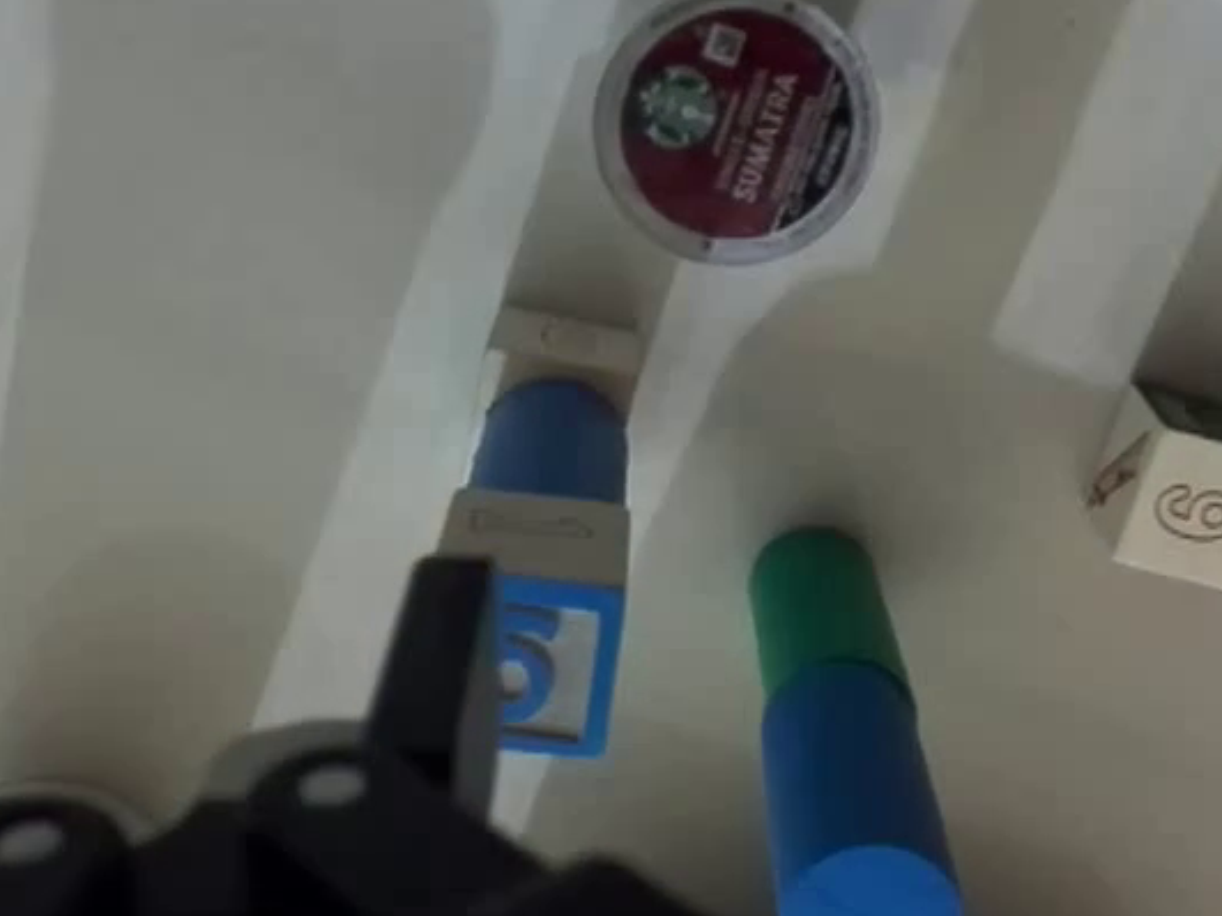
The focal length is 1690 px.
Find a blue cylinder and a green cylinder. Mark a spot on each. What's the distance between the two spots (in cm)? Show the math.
Blue cylinder: at (854, 811), depth ~ 27.1 cm
Green cylinder: at (813, 581), depth ~ 34.8 cm
Gap across the image ~ 3.1 cm
Depth gap = 34.8 - 27.1 = 7.7 cm
Straight-line distance = sqrt(gap across the image**2 + depth gap**2) = sqrt(3.1**2 + 7.7**2) = 8.3 cm
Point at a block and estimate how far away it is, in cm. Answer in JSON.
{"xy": [1202, 472], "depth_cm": 33.2}
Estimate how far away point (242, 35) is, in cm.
33.4
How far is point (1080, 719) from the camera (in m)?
0.387
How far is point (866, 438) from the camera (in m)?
0.363
